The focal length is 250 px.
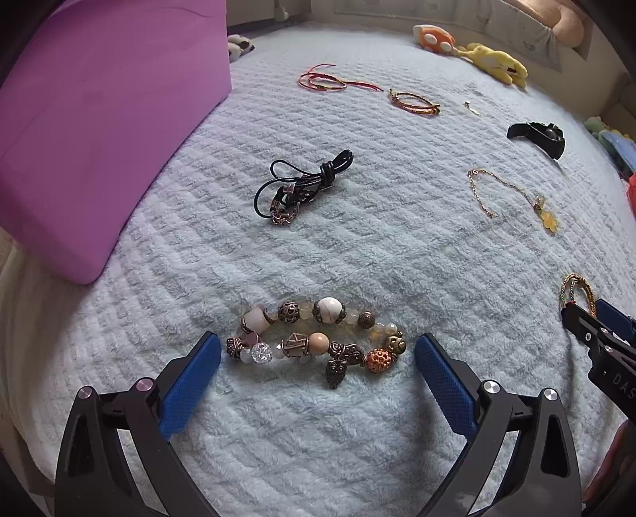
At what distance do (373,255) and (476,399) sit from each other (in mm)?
88

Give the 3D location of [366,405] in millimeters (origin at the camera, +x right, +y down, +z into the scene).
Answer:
(21, 61, 94)

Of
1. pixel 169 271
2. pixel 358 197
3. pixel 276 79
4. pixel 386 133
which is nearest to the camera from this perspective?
pixel 169 271

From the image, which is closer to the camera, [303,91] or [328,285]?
[328,285]

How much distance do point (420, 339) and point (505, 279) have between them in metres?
0.075

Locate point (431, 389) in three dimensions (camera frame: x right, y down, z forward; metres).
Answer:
(0.048, 0.052, 0.087)

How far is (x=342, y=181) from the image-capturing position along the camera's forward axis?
15.8cm

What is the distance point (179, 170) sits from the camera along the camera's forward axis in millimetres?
173

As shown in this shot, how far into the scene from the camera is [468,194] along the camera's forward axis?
15.3 centimetres

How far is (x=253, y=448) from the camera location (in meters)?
0.084

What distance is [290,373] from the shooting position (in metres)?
0.102

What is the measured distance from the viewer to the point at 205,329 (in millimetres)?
110

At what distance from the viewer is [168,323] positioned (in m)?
0.110

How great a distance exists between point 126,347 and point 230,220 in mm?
102

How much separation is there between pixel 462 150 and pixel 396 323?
18.1 centimetres

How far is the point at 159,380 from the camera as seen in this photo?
0.067m

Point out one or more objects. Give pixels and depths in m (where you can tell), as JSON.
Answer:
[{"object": "purple bin", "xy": [99, 131]}, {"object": "pale blue quilted bed", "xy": [358, 247], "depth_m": 0.132}, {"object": "black cord bracelet", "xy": [302, 187]}, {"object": "beaded charm bracelet", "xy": [318, 338]}]

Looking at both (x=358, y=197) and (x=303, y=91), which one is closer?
(x=358, y=197)
